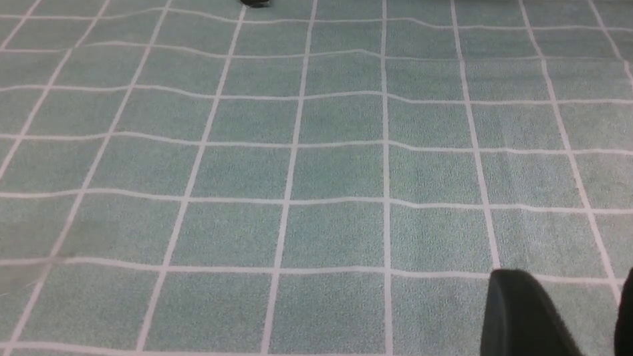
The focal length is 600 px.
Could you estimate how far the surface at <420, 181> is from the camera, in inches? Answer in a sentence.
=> The camera is separated from the surface at <420, 181> by 12.0 in.
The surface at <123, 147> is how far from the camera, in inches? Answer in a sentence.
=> From the lens, the surface at <123, 147> is about 13.2 in away.
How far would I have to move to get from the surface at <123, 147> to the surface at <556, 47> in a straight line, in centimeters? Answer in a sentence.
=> The 3D distance between the surface at <123, 147> and the surface at <556, 47> comes to 27.7 cm.
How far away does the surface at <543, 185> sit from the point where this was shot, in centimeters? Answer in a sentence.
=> Measured from the camera, the surface at <543, 185> is 30.0 cm away.
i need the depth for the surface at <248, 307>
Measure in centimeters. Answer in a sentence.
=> The estimated depth of the surface at <248, 307> from the camera is 25.8 cm.
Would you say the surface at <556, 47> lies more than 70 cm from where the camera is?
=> no
